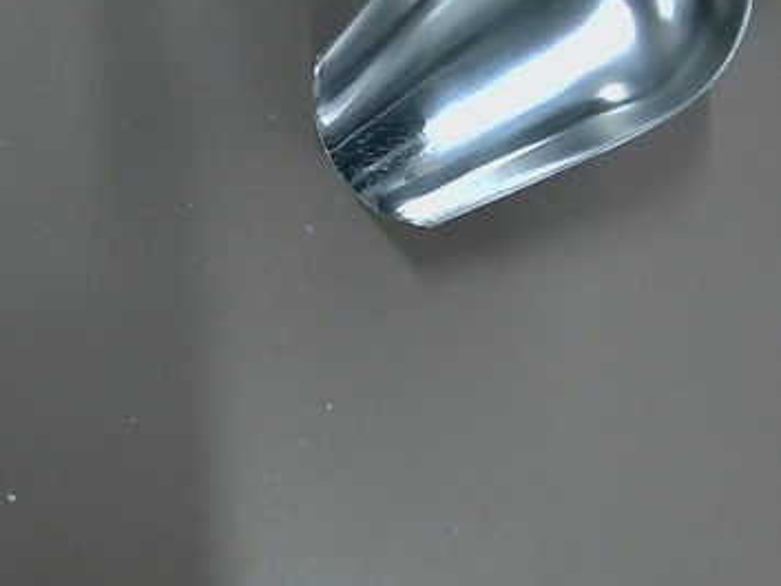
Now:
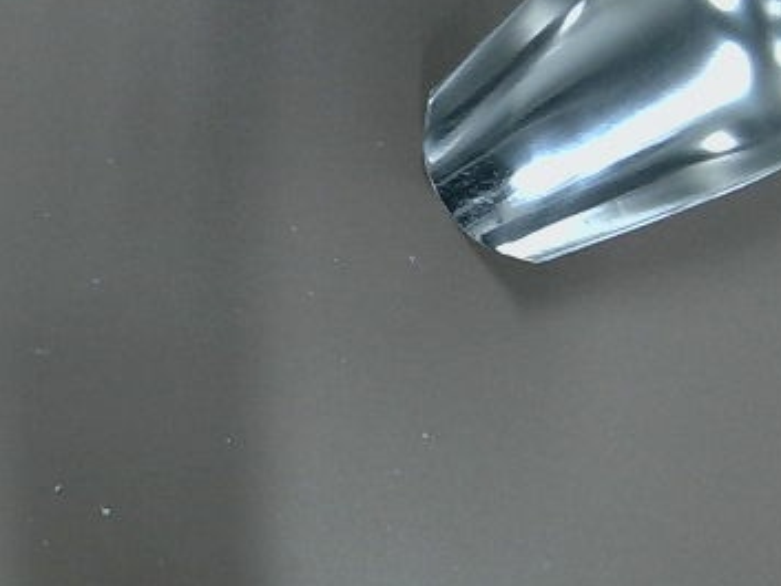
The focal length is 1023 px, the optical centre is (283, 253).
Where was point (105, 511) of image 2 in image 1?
[10, 498]
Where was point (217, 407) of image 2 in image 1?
[121, 387]
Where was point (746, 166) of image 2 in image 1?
[638, 116]
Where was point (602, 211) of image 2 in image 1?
[494, 170]
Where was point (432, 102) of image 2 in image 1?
[320, 68]
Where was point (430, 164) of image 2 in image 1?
[322, 130]
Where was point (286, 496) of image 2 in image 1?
[194, 472]
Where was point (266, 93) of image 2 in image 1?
[157, 68]
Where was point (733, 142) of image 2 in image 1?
[624, 93]
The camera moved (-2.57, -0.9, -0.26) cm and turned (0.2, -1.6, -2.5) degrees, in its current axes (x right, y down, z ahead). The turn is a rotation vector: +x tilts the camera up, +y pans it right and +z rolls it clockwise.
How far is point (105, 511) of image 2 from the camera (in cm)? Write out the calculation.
In image 1: (10, 498)
Lens distortion: small
Without the rotation = (10, 498) rotated by (-0.2, 1.6, 2.5) degrees = (30, 489)
Disparity in x = 30 - 105 = -75 px
Pixels from centre = 30 - 283 = -253 px
Depth = (focal length × move right - pixels from centre × move ahead) / disparity = (1023 × (-2.57) - (-253) × (-0.26)) / (-75) = (-2629.11 - 65.78) / (-75) = -2694.89 / (-75) = 35.9 cm
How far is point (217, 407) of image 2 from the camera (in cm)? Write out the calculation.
In image 1: (121, 387)
Lens distortion: small
Without the rotation = (121, 387) rotated by (-0.2, 1.6, 2.5) degrees = (144, 384)
Disparity in x = 144 - 217 = -73 px
Pixels from centre = 144 - 283 = -139 px
Depth = (focal length × move right - pixels from centre × move ahead) / disparity = (1023 × (-2.57) - (-139) × (-0.26)) / (-73) = (-2629.11 - 36.14) / (-73) = -2665.25 / (-73) = 36.5 cm
